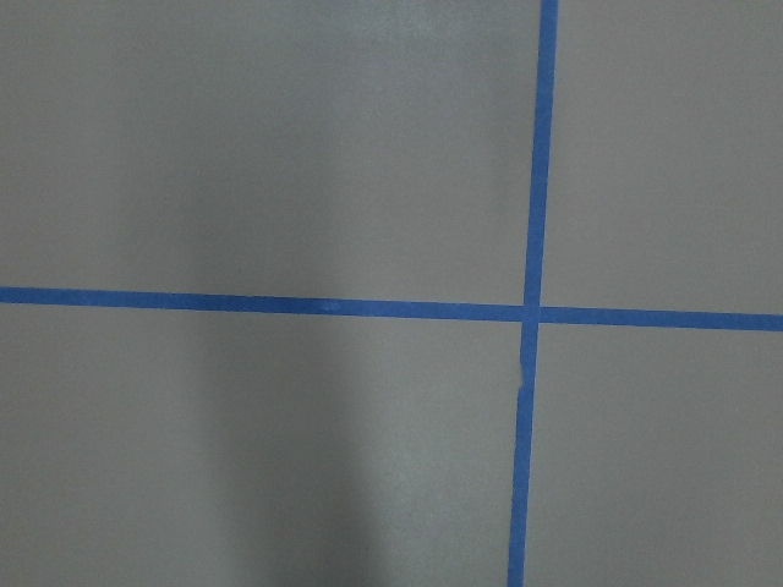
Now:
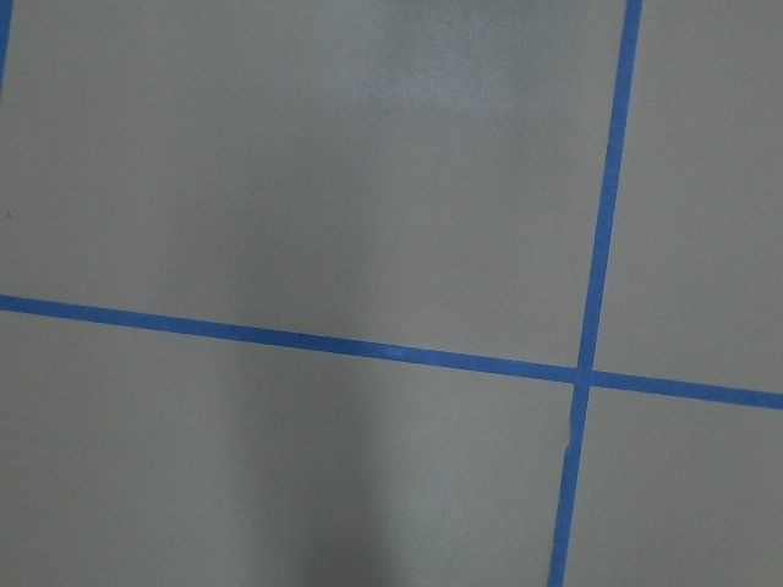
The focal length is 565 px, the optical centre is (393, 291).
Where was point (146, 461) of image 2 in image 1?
[85, 443]
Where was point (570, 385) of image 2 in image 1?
[519, 324]
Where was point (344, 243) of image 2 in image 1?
[266, 196]
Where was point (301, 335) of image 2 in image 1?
[232, 297]
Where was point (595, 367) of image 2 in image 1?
[541, 303]
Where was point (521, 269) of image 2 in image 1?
[457, 207]
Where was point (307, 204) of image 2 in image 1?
[223, 157]
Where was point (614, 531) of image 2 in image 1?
[574, 468]
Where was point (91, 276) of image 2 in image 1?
[2, 256]
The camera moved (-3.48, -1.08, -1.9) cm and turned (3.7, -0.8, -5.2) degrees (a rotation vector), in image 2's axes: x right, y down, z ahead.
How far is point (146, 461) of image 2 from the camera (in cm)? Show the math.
Same point in image 1: (85, 443)
Lens distortion: small
Corrected for the turn = (85, 443) rotated by (-3.7, 0.8, 5.2) degrees = (75, 453)
Shift in x = 75 - 146 = -71 px
Pixels from centre = 75 - 393 = -318 px
Depth = (focal length × move right - pixels from centre × move ahead) / shift = (565 × (-3.48) - (-318) × (-1.9)) / (-71) = (-1966.2 - 604.2) / (-71) = -2570.4 / (-71) = 36.2 cm
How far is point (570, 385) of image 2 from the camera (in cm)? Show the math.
Same point in image 1: (519, 324)
Lens distortion: small
Corrected for the turn = (519, 324) rotated by (-3.7, 0.8, 5.2) degrees = (523, 373)
Shift in x = 523 - 570 = -47 px
Pixels from centre = 523 - 393 = 130 px
Depth = (focal length × move right - pixels from centre × move ahead) / shift = (565 × (-3.48) - 130 × (-1.9)) / (-47) = (-1966.2 - (-247)) / (-47) = -1719.2 / (-47) = 36.6 cm
